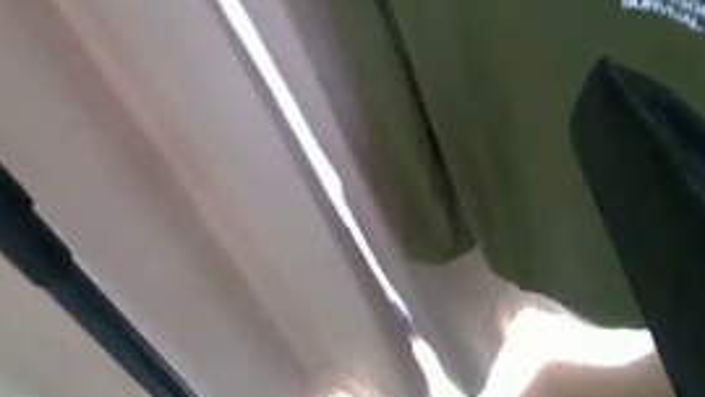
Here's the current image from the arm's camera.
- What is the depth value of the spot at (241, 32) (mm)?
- 618 millimetres
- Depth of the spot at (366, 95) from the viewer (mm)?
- 659 millimetres
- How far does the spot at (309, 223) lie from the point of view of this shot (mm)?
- 795 millimetres
